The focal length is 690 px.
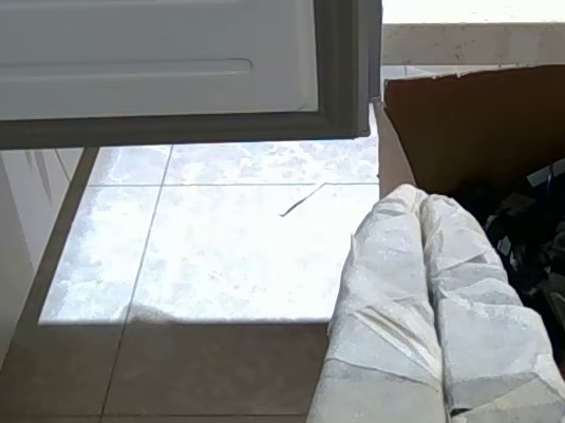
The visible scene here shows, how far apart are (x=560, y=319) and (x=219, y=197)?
2.579ft

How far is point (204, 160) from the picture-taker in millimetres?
1667

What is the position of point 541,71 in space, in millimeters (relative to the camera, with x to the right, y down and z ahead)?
(456, -250, 1203)

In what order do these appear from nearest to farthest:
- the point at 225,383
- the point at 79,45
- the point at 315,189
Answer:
the point at 79,45 < the point at 225,383 < the point at 315,189

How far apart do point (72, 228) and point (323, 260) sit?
1.800 feet

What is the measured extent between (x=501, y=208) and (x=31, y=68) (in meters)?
0.993

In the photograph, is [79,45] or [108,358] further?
[108,358]

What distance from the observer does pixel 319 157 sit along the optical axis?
164.0cm

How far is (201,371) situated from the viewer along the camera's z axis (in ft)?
4.166

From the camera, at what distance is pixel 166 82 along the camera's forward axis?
48.0 cm

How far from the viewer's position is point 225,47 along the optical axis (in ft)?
1.513

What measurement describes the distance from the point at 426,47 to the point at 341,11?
130 mm

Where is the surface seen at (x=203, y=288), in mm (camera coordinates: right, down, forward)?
(-157, 154, 1406)

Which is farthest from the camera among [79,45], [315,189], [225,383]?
[315,189]

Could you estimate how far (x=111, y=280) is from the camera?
4.717 feet

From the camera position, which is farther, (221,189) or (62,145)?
(221,189)

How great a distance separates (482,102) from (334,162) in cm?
47.0

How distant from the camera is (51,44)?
0.462 m

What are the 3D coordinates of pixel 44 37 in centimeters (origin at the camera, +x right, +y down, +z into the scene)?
(-14.7, -10.8, 45.9)

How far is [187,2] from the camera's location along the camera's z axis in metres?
0.438

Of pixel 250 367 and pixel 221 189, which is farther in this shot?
pixel 221 189

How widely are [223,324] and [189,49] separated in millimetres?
935

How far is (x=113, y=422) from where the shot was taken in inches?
47.84
